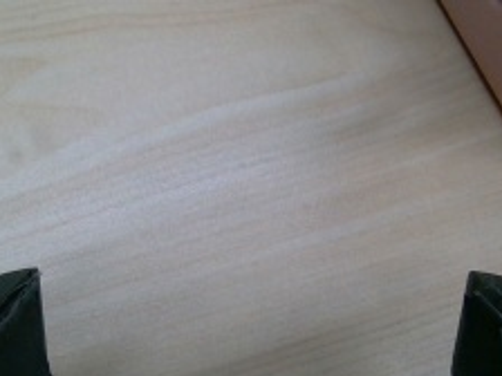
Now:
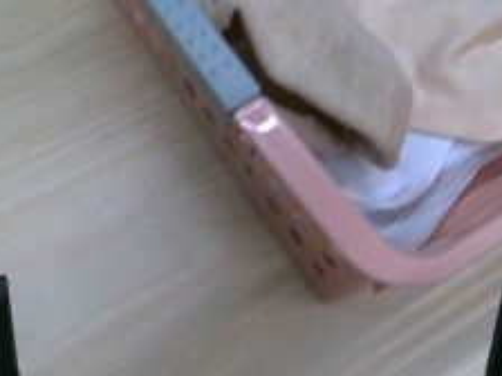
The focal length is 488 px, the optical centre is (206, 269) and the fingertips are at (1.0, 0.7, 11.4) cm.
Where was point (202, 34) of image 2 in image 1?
out of view
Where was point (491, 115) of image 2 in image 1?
out of view
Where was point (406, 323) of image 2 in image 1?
out of view
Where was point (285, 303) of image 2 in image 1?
[473, 152]
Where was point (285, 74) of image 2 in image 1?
out of view
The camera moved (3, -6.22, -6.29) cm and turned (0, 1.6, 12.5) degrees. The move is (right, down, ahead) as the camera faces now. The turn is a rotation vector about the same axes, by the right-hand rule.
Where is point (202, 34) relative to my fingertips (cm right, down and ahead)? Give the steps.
In image 1: out of view, so can't triangulate
Depth by eye ≈ 13.5 cm
Right of the camera = (x - centre x) * depth / focal length = (202 - 206) * 13.5 / 488 = -0.1 cm
Down from the camera = (y - centre y) * depth / focal length = (34 - 269) * 13.5 / 488 = -6.5 cm
From the fingertips = (right, down, depth) - fingertips = (-0.1, -6.5, 13.5) - (1.0, 0.7, 11.4) = (-1.1, -7.2, 2.1) cm
Is that point where the fingertips would close? no
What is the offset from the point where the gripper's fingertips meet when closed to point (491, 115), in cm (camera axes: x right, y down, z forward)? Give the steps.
In image 1: out of view, so can't triangulate
Depth by eye ≈ 19.6 cm
Right of the camera ≈ 11.6 cm
Down from the camera ≈ -6.3 cm
From the fingertips = (right, down, depth) - fingertips = (11.6, -6.3, 19.6) - (1.0, 0.7, 11.4) = (10.6, -7.0, 8.2) cm
Is that point where the fingertips would close? no
